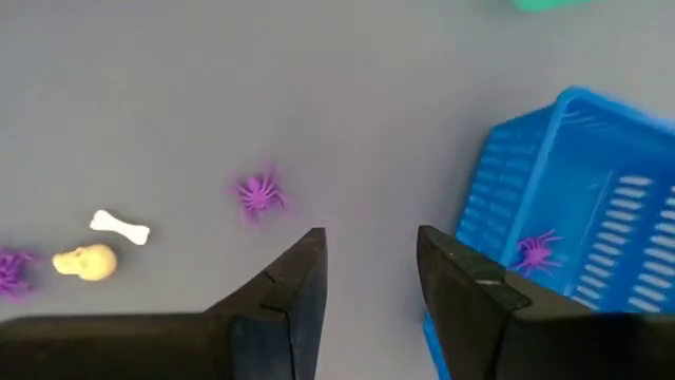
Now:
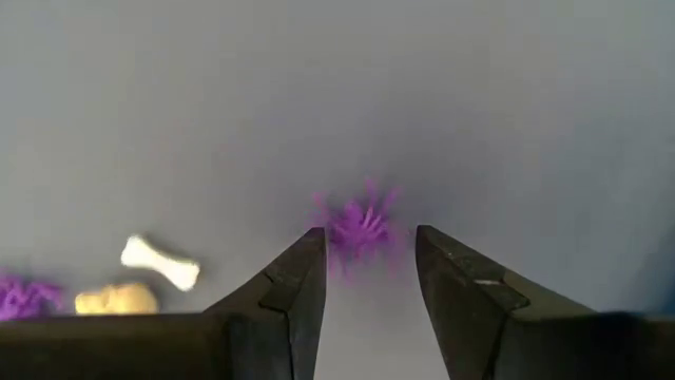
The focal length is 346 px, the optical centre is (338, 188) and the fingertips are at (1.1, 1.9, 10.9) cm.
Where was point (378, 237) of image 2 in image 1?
[270, 198]
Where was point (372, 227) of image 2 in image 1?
[266, 192]
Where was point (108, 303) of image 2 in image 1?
[80, 260]
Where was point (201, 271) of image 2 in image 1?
[151, 232]
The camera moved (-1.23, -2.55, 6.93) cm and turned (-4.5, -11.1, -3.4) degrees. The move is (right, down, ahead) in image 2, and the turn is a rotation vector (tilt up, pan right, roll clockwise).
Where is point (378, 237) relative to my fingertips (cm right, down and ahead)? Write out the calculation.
In image 1: (270, 198)
Lens distortion: small
Corrected for the turn = (270, 198) rotated by (4.5, 11.1, 3.4) degrees = (338, 169)
Disparity in y = 169 - 237 = -68 px
Pixels from centre = 169 - 188 = -19 px
Depth = (focal length · move down - pixels from centre · move ahead) / disparity = (346 · (-2.55) - (-19) · 6.93) / (-68) = (-882.3 - (-131.67)) / (-68) = -750.63 / (-68) = 11.0 cm
Right of the camera = (x - centre x) · depth / focal length = (378 - 338) · 11.0 / 346 = 1.3 cm
Down from the camera = (y - centre y) · depth / focal length = (237 - 188) · 11.0 / 346 = 1.6 cm
Offset = (right, down, depth) - fingertips = (1.3, 1.6, 11.0) - (1.1, 1.9, 10.9) = (0.2, -0.3, 0.1) cm
If I closed now, would that point be between the fingertips? yes
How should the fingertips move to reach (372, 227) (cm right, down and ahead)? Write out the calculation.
In image 1: (266, 192)
Lens distortion: small
Corrected for the turn = (266, 192) rotated by (4.5, 11.1, 3.4) degrees = (335, 163)
Disparity in y = 163 - 227 = -64 px
Pixels from centre = 163 - 188 = -25 px
Depth = (focal length · move down - pixels from centre · move ahead) / disparity = (346 · (-2.55) - (-25) · 6.93) / (-64) = (-882.3 - (-173.25)) / (-64) = -709.05 / (-64) = 11.1 cm
Right of the camera = (x - centre x) · depth / focal length = (372 - 338) · 11.1 / 346 = 1.1 cm
Down from the camera = (y - centre y) · depth / focal length = (227 - 188) · 11.1 / 346 = 1.3 cm
Offset = (right, down, depth) - fingertips = (1.1, 1.3, 11.1) - (1.1, 1.9, 10.9) = (0.0, -0.6, 0.2) cm
If I closed now, would that point be between the fingertips? yes
